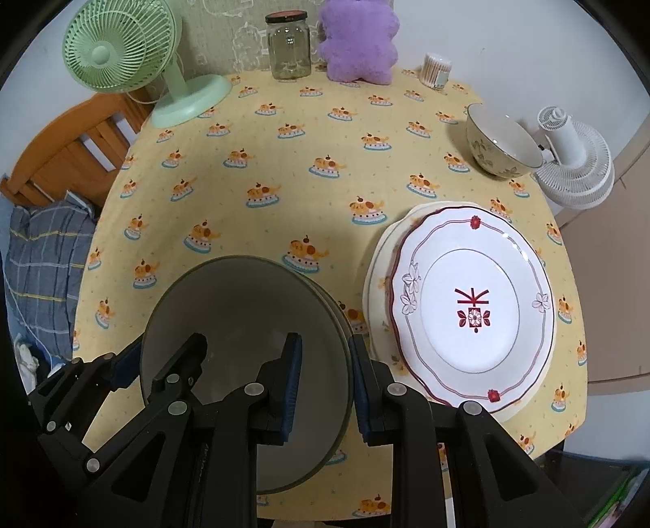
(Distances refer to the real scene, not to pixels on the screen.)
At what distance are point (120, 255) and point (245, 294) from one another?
0.770ft

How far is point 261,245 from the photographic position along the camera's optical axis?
240mm

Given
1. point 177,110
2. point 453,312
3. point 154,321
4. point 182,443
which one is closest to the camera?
point 182,443

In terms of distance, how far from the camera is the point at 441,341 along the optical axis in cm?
18.3

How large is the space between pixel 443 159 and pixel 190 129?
1.265 feet

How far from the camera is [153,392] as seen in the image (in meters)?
0.090

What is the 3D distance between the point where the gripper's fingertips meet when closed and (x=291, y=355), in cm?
3.5

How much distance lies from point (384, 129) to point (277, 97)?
0.613 ft

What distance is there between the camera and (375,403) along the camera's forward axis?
7.3cm

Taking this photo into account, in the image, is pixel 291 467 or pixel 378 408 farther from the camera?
pixel 291 467

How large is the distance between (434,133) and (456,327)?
28.4cm

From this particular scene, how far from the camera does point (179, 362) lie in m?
0.113

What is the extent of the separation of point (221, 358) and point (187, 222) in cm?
17.7

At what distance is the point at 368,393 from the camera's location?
77 millimetres

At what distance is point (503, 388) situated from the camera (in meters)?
0.150

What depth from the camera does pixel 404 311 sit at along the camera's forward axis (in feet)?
0.552

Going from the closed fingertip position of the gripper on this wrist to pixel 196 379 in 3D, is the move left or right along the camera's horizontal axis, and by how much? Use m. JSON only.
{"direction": "left", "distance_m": 0.070}

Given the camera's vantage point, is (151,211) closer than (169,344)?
No

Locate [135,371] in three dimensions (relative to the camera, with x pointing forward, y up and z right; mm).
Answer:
(111, -56, -113)

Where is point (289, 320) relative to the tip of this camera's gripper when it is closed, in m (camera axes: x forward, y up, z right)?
(0.006, 0.014, -0.020)

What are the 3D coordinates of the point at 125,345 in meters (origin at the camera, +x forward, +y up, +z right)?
(0.205, -0.073, -0.218)

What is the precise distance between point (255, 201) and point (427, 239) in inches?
7.10

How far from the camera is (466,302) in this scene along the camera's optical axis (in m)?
0.194

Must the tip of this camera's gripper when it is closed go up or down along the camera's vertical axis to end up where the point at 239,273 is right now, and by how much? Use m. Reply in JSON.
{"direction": "up", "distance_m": 0.039}

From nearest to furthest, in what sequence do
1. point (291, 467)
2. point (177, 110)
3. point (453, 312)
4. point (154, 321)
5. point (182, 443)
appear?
point (182, 443), point (291, 467), point (154, 321), point (453, 312), point (177, 110)

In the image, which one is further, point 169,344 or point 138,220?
point 138,220

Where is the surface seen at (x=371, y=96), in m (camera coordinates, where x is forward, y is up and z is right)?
(0.328, 0.302, 0.078)
